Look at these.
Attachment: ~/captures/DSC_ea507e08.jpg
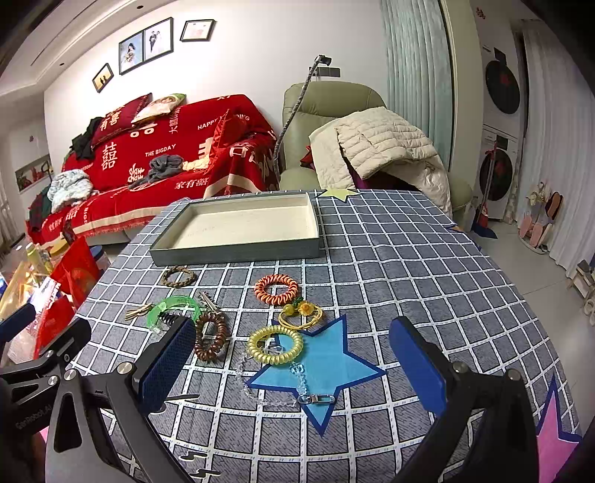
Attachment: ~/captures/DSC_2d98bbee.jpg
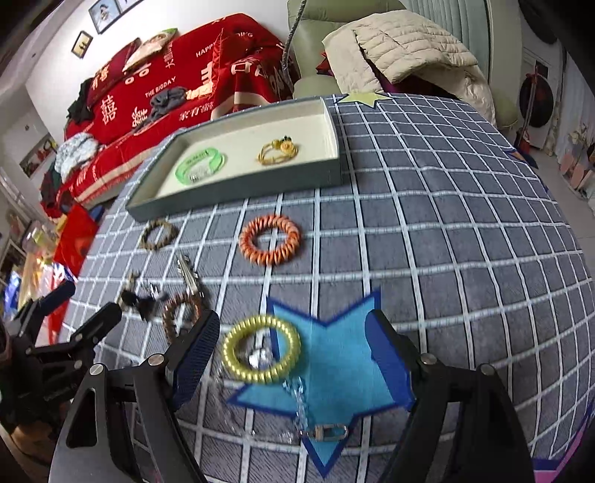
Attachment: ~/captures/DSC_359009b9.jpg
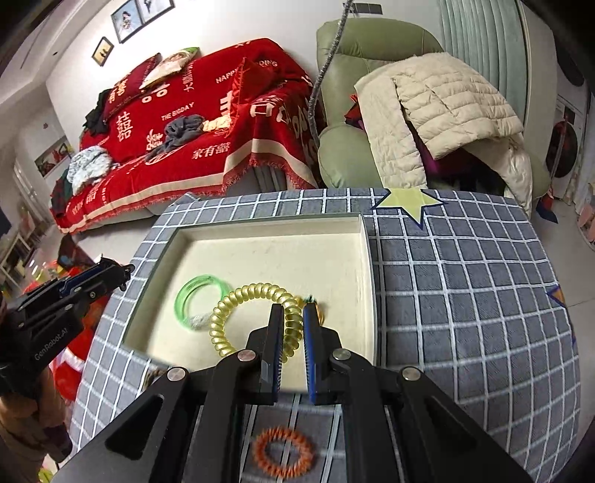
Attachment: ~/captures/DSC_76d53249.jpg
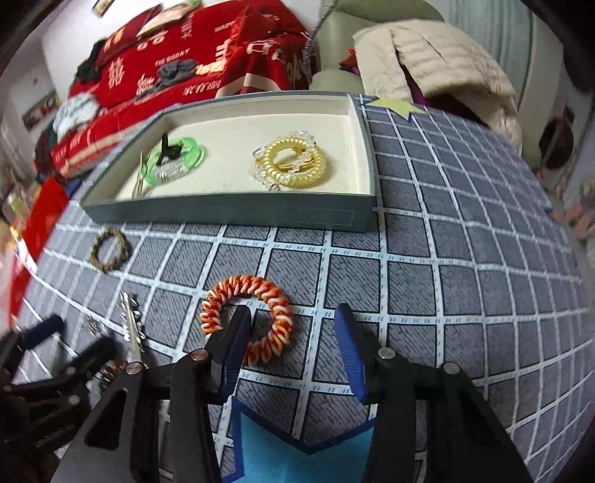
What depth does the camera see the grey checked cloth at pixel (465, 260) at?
13.7 centimeters
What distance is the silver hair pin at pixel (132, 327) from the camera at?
12.3 centimeters
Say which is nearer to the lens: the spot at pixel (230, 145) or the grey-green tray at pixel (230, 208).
the grey-green tray at pixel (230, 208)
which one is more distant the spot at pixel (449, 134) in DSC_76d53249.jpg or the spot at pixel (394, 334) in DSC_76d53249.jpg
the spot at pixel (449, 134) in DSC_76d53249.jpg
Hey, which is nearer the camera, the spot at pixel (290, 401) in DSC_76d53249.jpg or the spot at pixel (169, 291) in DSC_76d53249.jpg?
the spot at pixel (290, 401) in DSC_76d53249.jpg
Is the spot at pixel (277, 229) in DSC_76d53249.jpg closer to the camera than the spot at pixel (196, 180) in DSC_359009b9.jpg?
yes
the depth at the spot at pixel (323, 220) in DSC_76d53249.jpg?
15.1 centimeters
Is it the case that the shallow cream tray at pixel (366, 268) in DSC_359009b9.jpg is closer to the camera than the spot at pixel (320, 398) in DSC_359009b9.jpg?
no
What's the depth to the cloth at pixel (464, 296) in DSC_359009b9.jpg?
20.7 centimeters
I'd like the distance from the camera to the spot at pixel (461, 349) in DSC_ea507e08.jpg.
19.1 centimeters
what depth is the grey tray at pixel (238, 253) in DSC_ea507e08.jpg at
34.4 centimeters
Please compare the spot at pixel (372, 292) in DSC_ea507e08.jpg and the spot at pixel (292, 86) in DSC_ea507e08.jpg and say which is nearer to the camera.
the spot at pixel (372, 292) in DSC_ea507e08.jpg
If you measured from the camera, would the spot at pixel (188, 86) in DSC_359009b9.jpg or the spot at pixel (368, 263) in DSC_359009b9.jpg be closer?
the spot at pixel (368, 263) in DSC_359009b9.jpg
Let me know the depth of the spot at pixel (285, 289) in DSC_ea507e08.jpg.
30.0 centimeters
